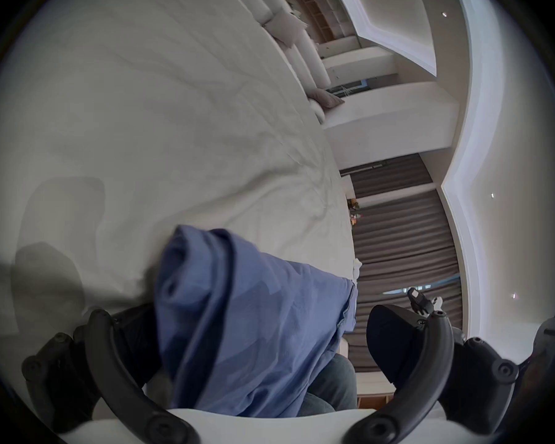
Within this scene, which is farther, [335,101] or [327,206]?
[335,101]

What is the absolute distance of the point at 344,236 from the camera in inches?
28.14

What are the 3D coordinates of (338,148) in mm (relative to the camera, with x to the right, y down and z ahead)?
(816, -963, 2096)

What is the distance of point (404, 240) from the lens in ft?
8.986

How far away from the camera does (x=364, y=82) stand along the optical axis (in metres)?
4.343

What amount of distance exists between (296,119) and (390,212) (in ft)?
11.549

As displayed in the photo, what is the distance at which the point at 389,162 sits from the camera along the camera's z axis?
337.8cm

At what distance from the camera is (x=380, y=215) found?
10.413ft

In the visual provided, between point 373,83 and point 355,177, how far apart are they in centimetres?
358.1

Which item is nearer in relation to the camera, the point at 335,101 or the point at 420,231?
the point at 335,101

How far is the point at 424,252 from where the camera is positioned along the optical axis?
2448 millimetres

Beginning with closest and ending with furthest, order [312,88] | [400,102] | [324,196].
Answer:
1. [324,196]
2. [400,102]
3. [312,88]

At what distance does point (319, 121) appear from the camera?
183.9cm

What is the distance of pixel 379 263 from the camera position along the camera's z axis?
2.841 meters

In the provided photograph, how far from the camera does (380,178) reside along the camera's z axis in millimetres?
3378

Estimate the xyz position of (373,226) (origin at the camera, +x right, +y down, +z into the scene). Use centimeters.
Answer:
(191.4, 9.6, 317.6)

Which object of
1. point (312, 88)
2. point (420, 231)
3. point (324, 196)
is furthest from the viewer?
point (420, 231)

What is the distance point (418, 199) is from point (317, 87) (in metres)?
2.862

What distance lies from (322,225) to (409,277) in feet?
10.573

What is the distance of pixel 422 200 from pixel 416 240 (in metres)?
0.859

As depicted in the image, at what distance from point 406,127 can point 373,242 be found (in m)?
2.165

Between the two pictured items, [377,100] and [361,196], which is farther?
[361,196]

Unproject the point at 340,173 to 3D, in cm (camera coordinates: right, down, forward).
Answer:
(151.5, -116.2, 390.7)
